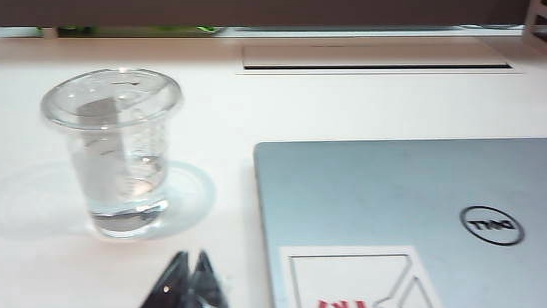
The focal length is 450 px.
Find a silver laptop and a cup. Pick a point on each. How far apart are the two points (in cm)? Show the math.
Silver laptop: at (461, 201), depth: about 34.4 cm
Cup: at (111, 112), depth: about 30.4 cm
Gap across the image: about 26.3 cm
Depth gap = 34.4 - 30.4 = 4.0 cm
Distance = sqrt(gap across the image^2 + depth gap^2) = sqrt(26.3^2 + 4.0^2) = 26.6 cm
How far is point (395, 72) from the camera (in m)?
0.617
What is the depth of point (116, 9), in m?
0.718
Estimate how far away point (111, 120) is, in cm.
30.2
